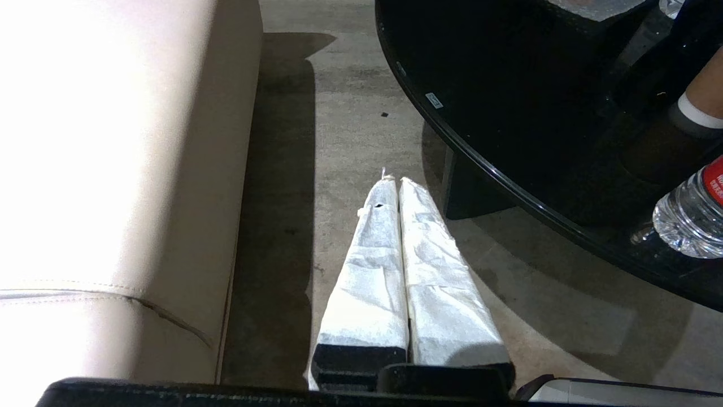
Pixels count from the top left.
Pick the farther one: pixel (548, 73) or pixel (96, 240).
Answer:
Pixel (548, 73).
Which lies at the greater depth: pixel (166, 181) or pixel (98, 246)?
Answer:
Pixel (166, 181).
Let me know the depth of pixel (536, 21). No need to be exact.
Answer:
52 cm.
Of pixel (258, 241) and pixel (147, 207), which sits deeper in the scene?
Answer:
Pixel (258, 241).
